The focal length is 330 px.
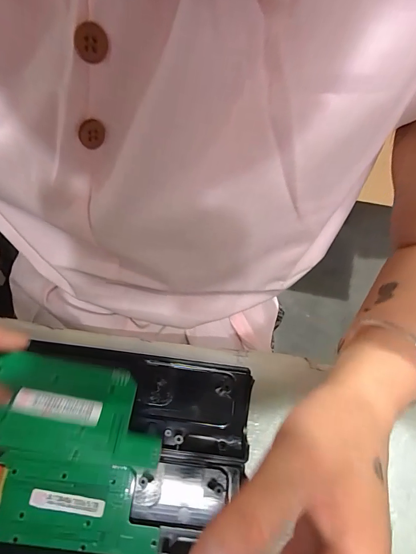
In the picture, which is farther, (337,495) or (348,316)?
(348,316)

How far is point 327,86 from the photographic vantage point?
0.425ft

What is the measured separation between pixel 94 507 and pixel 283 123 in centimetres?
24.2

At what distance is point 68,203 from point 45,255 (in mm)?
85

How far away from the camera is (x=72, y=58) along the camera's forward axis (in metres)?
0.129

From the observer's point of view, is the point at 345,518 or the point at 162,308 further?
the point at 162,308

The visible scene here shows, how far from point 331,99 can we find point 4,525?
0.290 metres

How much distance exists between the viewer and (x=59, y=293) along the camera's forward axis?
0.325 metres

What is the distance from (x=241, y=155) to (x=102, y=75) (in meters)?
0.060

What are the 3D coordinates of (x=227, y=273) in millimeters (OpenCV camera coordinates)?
(12, 0, 223)

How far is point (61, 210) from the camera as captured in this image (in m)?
0.172

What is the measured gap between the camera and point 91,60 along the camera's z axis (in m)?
0.130

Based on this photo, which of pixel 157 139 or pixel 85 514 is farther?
pixel 85 514

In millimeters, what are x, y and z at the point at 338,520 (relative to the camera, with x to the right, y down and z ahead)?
(49, 92, 115)

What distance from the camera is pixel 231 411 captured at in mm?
242

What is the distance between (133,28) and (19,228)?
0.151 m

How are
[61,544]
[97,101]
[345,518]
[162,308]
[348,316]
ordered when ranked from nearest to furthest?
[345,518] → [97,101] → [61,544] → [162,308] → [348,316]

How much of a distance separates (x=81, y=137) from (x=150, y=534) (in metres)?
0.233

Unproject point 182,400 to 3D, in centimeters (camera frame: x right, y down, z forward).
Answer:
(-2.0, 9.8, 24.7)

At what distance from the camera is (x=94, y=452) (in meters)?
0.177

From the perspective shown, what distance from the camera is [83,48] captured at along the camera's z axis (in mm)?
127

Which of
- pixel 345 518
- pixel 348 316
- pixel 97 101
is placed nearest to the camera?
pixel 345 518

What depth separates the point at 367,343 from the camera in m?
0.194
